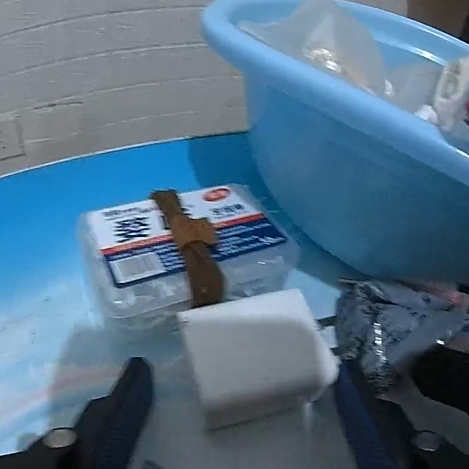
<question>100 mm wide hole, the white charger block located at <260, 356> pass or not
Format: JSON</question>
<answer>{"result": true}</answer>
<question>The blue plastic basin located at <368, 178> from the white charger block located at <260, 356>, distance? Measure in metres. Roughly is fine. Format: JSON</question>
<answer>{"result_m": 0.07}</answer>
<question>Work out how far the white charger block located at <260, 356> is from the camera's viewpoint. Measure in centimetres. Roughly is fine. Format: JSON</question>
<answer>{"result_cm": 11}</answer>
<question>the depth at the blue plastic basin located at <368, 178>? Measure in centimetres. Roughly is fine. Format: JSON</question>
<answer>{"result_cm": 11}</answer>
